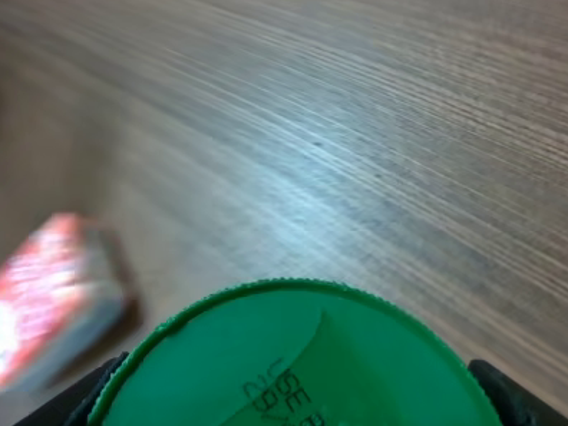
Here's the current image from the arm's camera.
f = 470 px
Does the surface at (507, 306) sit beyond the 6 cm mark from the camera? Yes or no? Yes.
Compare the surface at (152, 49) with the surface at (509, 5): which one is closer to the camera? The surface at (509, 5).
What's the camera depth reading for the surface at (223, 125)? 23.5 cm.
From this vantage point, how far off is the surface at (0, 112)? 33.6 cm.
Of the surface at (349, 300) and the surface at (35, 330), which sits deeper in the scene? The surface at (35, 330).
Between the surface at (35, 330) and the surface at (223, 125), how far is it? 12.7 cm.
